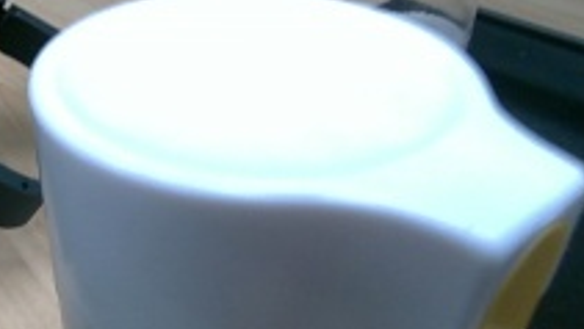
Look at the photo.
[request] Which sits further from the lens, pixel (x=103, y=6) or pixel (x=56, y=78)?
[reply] pixel (x=103, y=6)
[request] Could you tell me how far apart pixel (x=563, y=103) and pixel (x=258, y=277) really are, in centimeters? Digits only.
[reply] 31.3
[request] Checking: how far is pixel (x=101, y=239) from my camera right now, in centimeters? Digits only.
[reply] 6.4
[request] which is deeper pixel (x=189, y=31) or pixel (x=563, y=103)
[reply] pixel (x=563, y=103)
